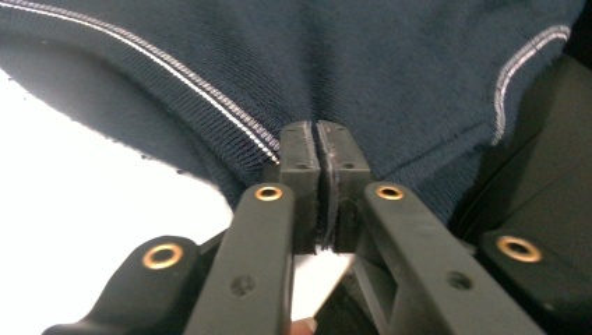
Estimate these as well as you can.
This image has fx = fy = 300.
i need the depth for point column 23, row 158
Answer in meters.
0.125 m
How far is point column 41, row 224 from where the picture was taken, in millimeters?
113 mm
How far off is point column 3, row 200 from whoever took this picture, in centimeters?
11.6 cm
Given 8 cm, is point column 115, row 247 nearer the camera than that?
no
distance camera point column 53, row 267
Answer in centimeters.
10.6 cm
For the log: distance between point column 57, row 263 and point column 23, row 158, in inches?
2.0 in
